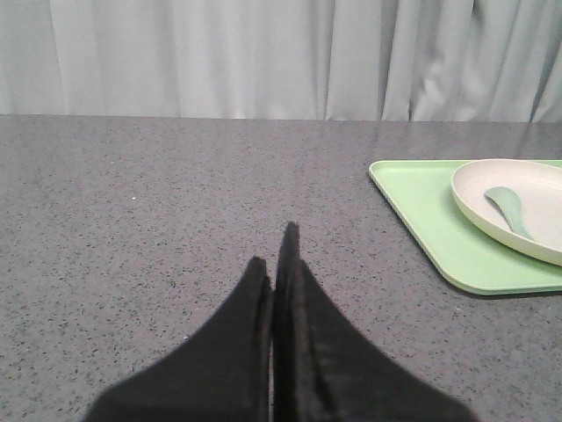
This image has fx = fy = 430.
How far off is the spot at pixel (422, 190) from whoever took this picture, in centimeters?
56.7 cm

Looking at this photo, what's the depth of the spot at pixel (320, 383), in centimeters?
6.5 cm

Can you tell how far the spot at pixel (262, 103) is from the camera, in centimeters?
77.2 cm

